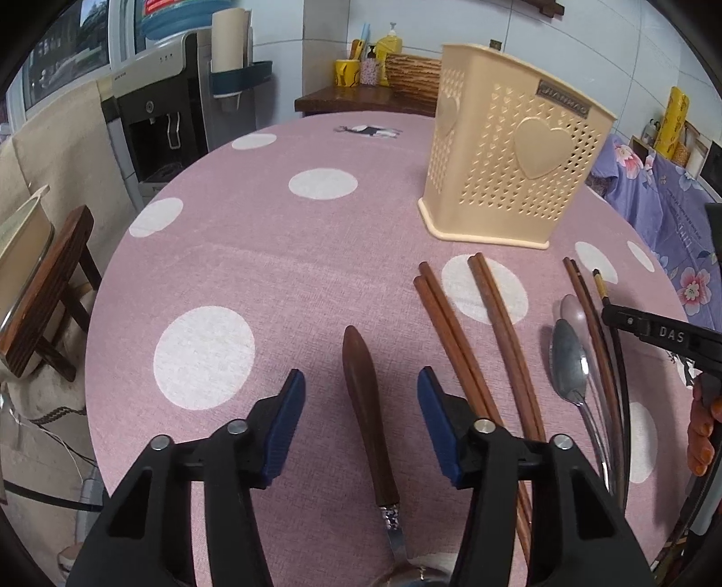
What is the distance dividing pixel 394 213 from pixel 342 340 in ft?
0.438

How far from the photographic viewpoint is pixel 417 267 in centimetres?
19.3

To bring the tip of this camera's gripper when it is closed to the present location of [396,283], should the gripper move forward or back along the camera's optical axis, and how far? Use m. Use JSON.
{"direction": "forward", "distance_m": 0.051}

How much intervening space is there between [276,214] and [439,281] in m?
0.146

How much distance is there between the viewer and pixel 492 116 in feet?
0.423

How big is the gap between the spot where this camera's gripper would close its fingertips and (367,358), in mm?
9

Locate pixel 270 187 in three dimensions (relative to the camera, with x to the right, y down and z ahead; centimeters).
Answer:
(-9.2, -11.6, 25.2)

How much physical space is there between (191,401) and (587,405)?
0.786 ft

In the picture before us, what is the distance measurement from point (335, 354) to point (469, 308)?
0.301 ft

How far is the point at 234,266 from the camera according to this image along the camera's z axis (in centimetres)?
18.3

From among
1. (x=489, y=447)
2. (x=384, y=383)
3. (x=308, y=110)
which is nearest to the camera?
(x=489, y=447)

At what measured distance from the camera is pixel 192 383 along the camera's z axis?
128 mm

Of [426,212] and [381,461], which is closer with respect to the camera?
[381,461]

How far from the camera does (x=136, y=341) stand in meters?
0.138

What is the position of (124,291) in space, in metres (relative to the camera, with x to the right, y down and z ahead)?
(-0.191, -0.009, 0.162)

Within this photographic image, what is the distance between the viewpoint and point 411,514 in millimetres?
98

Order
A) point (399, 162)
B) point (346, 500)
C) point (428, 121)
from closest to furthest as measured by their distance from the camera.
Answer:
point (346, 500), point (399, 162), point (428, 121)

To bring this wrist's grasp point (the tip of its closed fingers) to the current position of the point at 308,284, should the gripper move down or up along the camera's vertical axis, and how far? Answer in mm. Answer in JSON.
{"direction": "up", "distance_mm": 46}

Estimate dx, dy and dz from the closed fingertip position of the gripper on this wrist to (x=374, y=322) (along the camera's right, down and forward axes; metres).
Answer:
(0.008, -0.023, 0.032)

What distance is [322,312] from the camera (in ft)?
0.537

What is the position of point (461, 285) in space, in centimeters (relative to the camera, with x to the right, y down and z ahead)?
(7.0, -1.2, 18.5)

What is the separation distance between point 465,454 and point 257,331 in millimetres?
129

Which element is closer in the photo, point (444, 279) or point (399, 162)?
point (444, 279)

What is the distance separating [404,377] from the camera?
0.142 metres

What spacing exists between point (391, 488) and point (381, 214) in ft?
0.666

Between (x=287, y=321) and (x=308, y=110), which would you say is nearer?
(x=287, y=321)

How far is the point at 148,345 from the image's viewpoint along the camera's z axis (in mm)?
138
